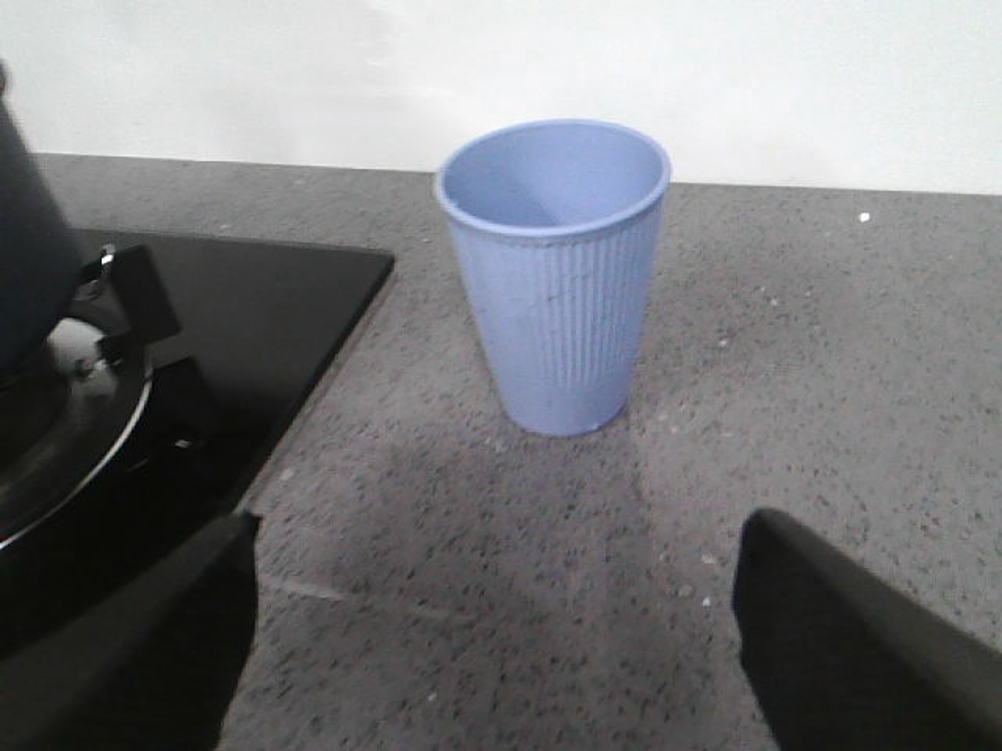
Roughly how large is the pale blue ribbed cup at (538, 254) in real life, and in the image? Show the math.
Physical span ~ 12.0 cm
Endpoints: (509, 414), (563, 120)
Apparent span = sqrt((563 - 509)**2 + (414 - 120)**2) = 299 px
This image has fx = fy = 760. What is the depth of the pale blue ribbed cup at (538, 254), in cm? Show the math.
Depth = focal length * physical span / apparent span = 760 * 12.0 / 299 = 30.5 cm
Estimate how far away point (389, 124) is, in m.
0.50
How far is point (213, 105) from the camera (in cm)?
52.4
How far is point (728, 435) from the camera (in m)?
0.31
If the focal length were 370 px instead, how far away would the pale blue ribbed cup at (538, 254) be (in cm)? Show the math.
Depth = focal length * physical span / apparent span = 370 * 12.0 / 299 = 14.8 cm
